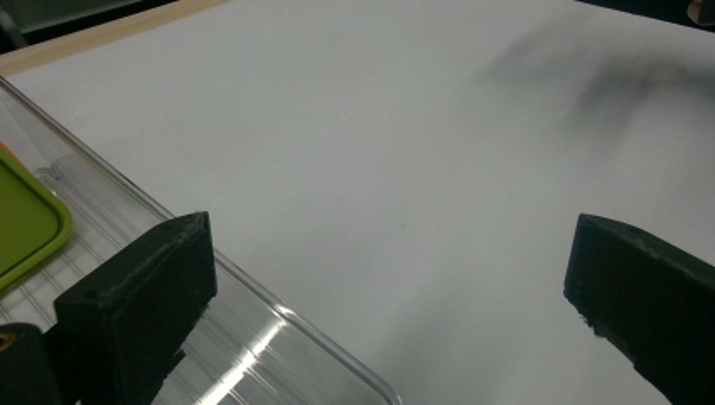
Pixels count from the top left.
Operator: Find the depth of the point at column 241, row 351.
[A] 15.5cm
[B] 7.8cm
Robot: A
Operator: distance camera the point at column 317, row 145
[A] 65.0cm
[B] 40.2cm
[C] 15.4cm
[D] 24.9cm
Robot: D
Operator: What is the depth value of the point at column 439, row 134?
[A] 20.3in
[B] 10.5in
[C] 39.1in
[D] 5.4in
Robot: B
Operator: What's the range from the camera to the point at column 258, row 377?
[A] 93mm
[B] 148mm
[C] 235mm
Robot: B
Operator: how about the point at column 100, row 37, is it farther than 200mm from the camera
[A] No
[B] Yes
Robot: B
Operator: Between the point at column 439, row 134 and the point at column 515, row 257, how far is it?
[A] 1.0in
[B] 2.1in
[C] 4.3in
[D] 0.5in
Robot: C
